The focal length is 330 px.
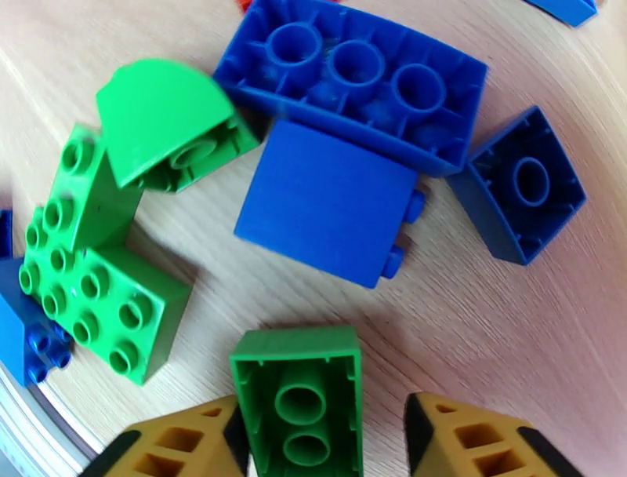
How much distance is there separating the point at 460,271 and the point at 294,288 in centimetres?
5.1

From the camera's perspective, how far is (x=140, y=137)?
6.1 centimetres

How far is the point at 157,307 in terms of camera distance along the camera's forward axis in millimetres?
78

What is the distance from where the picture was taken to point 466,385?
100 millimetres

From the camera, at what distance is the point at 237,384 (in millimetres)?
73

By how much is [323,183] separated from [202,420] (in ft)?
0.220

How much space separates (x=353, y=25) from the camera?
0.231 ft

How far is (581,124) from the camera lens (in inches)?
3.54

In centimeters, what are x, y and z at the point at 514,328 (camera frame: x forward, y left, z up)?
(9.7, -6.6, -2.8)

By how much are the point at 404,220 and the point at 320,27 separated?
0.058 m

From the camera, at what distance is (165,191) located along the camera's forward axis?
84 mm

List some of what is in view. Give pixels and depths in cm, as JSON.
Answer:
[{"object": "small green brick", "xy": [299, 399], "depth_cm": 8.0}]

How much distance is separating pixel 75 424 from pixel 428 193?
183 millimetres

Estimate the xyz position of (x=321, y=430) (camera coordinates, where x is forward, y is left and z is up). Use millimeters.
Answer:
(76, 0, -47)

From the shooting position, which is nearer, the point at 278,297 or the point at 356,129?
the point at 356,129

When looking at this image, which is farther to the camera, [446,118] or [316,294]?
[316,294]

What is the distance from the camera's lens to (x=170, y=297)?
8.1cm
